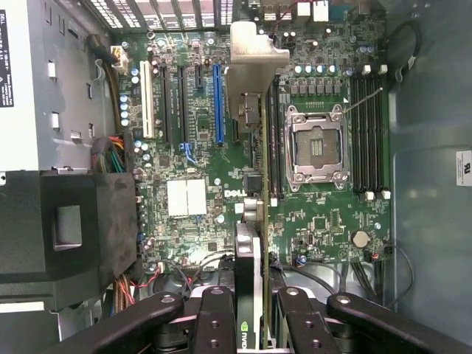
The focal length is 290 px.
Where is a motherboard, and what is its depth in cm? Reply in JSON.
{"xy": [195, 158], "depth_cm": 34.5}
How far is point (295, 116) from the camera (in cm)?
34.3
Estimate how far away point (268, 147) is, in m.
0.350
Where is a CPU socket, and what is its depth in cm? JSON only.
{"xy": [317, 158], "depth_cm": 34.8}
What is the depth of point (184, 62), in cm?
34.0
